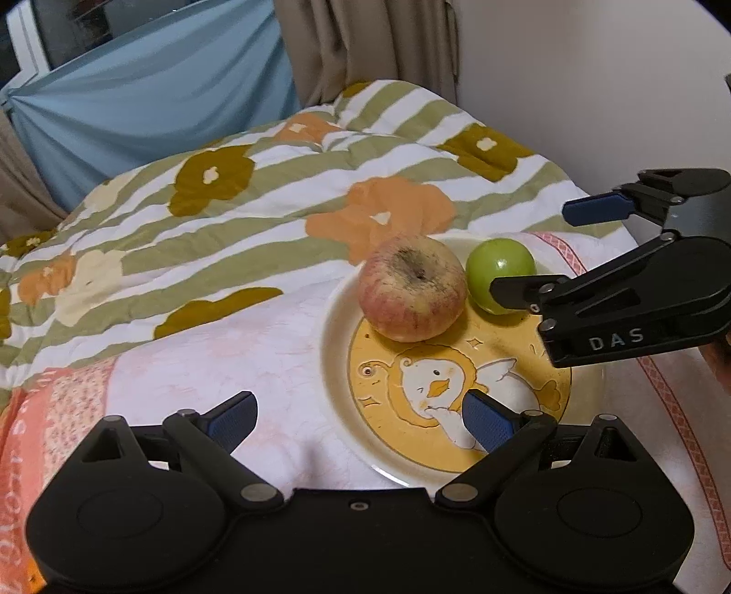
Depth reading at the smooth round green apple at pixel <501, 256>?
0.220 metres.

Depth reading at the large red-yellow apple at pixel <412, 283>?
0.200 metres.

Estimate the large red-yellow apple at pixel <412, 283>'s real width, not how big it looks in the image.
0.071 metres.

